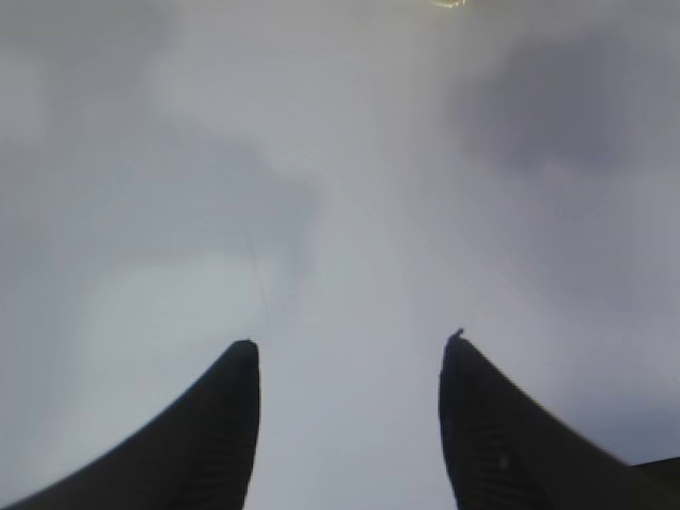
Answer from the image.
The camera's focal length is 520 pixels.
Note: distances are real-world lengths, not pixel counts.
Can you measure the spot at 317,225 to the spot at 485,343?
About 0.113 meters, straight-line.
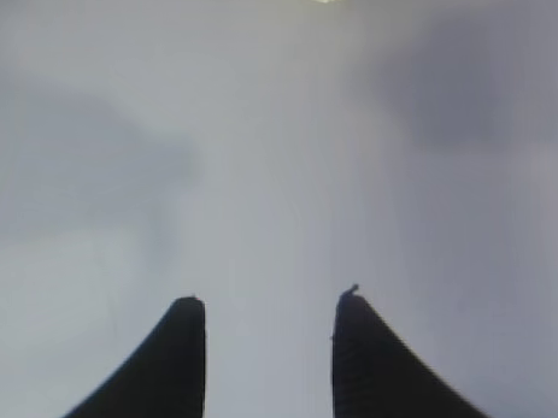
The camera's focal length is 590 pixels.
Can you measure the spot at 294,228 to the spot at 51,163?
About 0.123 meters, straight-line.
